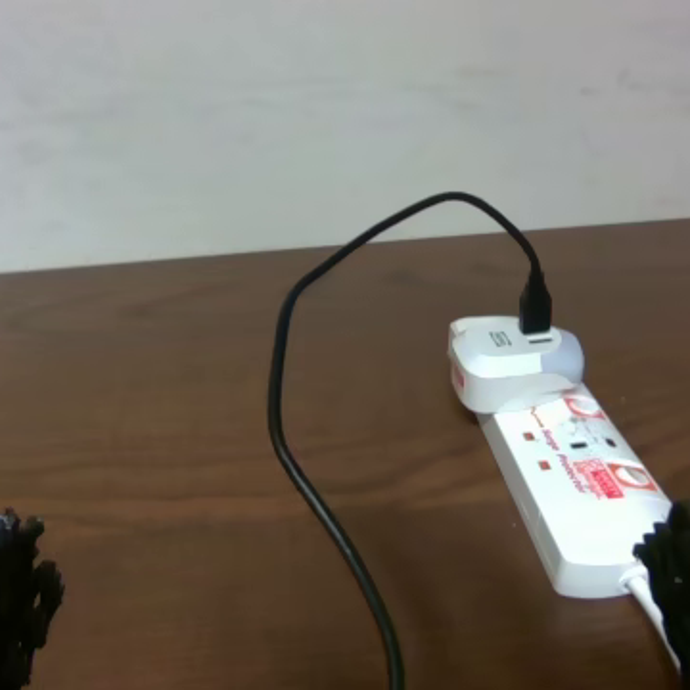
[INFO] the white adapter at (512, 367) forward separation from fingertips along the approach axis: 22.9 cm
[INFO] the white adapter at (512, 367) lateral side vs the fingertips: right
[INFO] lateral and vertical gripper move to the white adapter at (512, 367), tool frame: right 9.7 cm / down 8.1 cm
